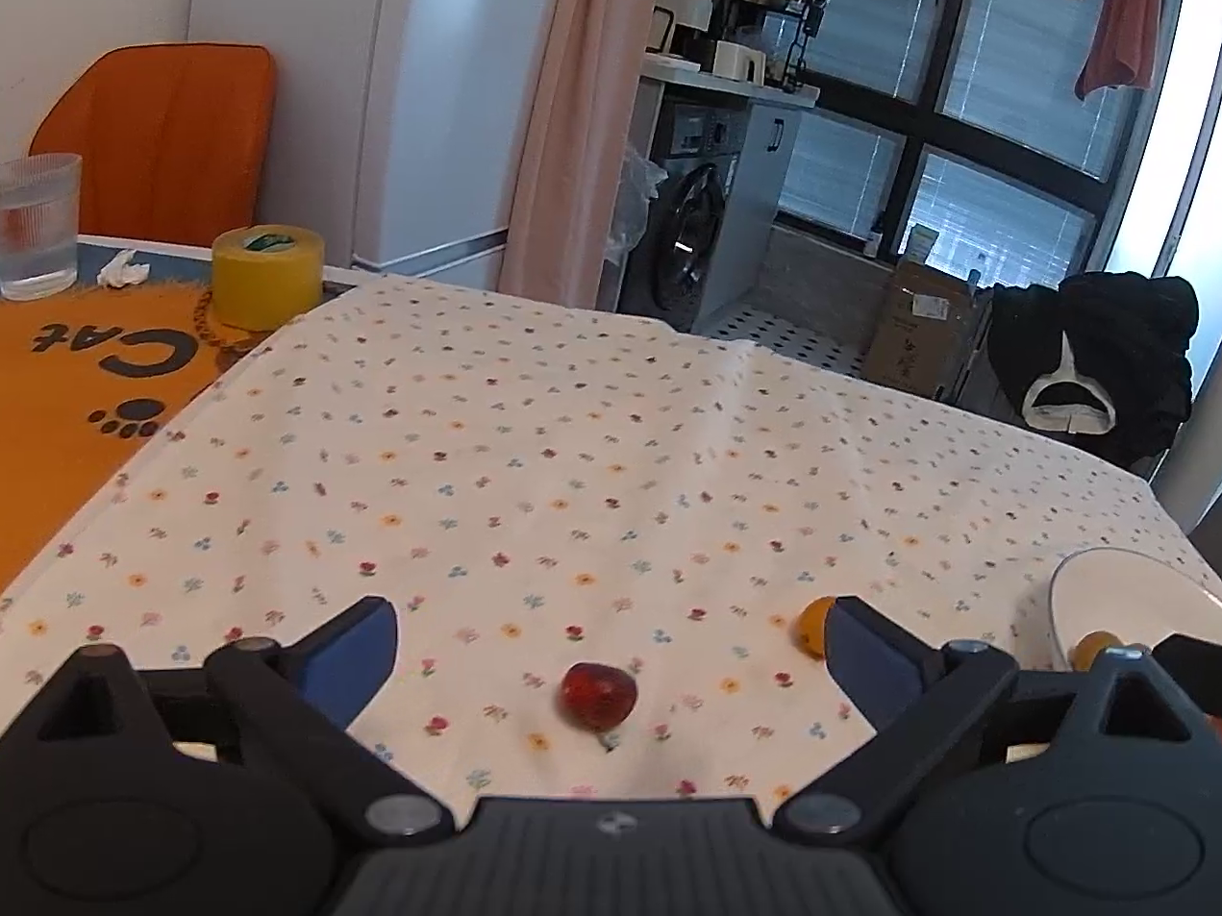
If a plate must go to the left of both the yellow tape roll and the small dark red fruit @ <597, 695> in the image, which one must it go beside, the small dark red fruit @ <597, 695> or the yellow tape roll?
the yellow tape roll

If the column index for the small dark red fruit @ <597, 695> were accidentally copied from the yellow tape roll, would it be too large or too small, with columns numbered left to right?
too small

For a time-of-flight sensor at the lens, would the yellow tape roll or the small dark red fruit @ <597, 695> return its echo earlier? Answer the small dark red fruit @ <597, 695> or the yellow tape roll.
the small dark red fruit

